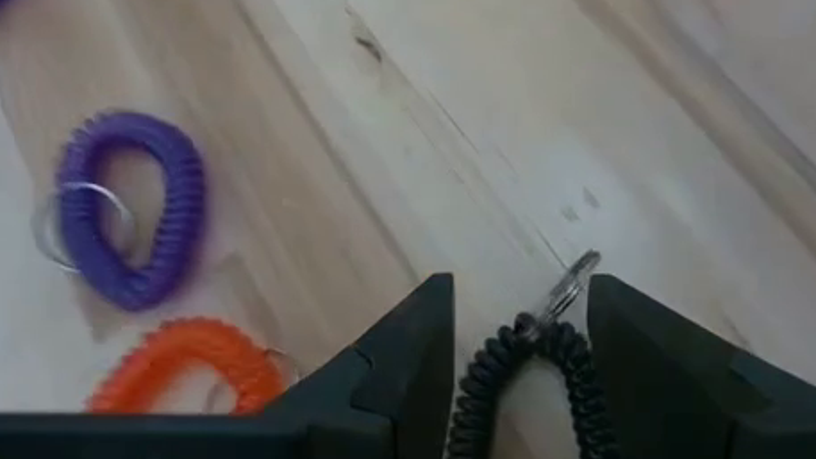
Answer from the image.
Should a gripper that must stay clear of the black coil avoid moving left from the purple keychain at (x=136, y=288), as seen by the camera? No
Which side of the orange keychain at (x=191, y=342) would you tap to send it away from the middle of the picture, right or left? Right
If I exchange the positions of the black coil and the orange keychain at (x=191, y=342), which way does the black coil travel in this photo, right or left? Left
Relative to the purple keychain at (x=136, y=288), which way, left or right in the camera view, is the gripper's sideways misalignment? Right
